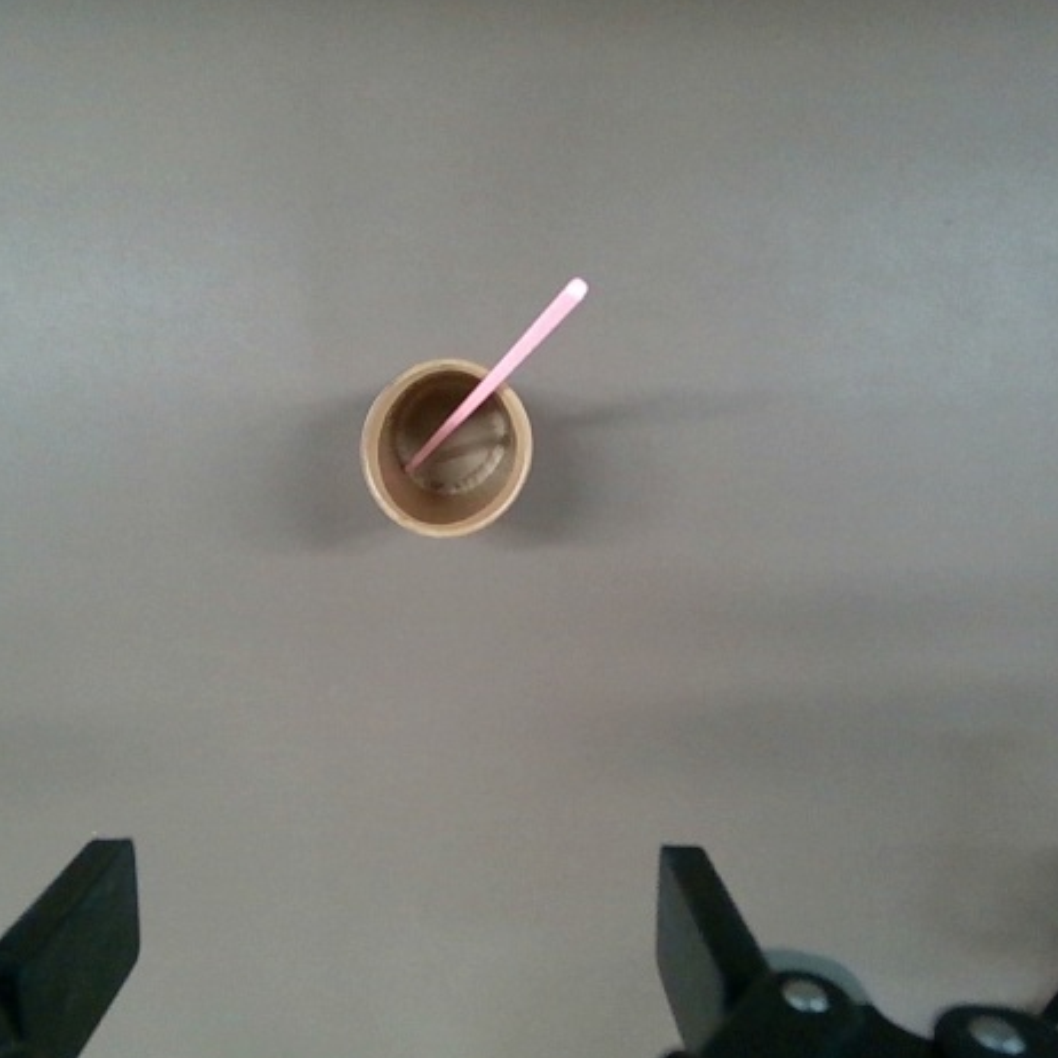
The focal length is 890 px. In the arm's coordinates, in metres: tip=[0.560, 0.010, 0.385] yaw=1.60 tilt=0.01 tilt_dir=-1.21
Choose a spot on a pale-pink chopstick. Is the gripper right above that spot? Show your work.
Pale-pink chopstick: at (573, 296)
Spot straight below the gripper: (446, 563)
Gap right in the image ≈ 0.052 m
Gap up in the image ≈ 0.128 m
Image right, in the arm's axes = (cos(yaw), sin(yaw)) = (cos(1.60), sin(1.60)) = (-0.029, 1.000)
Image up, in the arm's axes = (-sin(yaw), cos(yaw)) = (-1.000, -0.029)
Move = gap right × image right + gap up × image up = 0.052 × (-0.029, 1.000) + 0.128 × (-1.000, -0.029) = (-0.130, 0.048) m
New position = tip + move = (0.560, 0.010) + (-0.130, 0.048) = (0.430, 0.058) m
Length of the move = √((-0.130)² + 0.048²) = 0.139 m
Lined up (within 0.02 m)? 0.139 ≥ 0.02, so no
